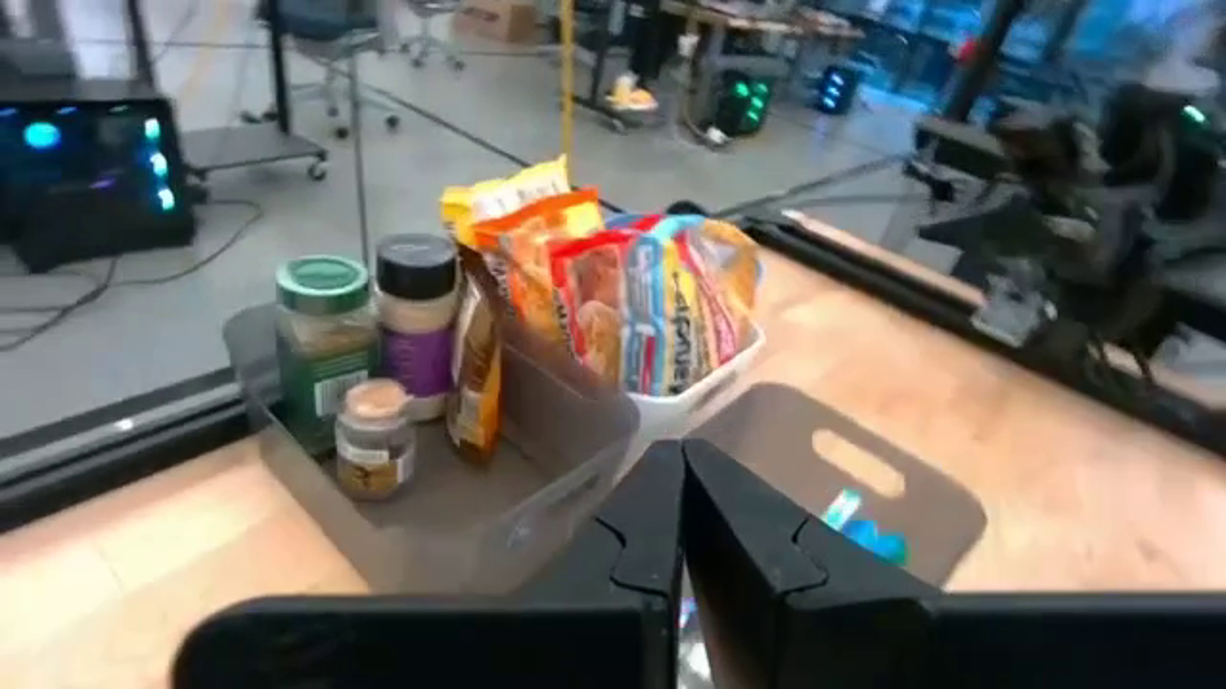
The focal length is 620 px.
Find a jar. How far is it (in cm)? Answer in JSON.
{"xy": [414, 265], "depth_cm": 34.0}
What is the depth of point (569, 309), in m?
0.368
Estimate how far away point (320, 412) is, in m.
0.337
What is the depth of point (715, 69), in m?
4.363
